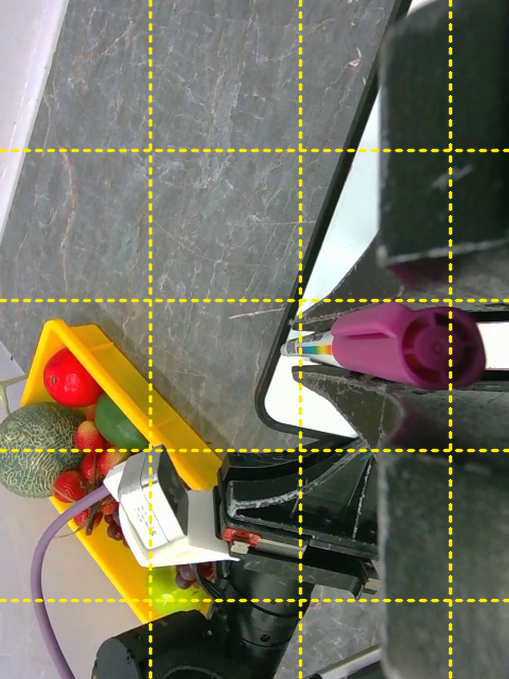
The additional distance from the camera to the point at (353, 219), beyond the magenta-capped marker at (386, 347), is 126 mm.
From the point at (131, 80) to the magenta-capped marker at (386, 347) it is 469 mm.
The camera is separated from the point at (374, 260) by 81 mm.
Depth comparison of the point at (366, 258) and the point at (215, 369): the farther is the point at (215, 369).
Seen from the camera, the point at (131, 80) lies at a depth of 426 mm.
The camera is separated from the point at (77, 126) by 478 mm.
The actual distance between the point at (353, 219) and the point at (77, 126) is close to 422 mm.
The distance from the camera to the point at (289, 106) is 346 mm.
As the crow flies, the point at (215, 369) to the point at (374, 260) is 374 mm.
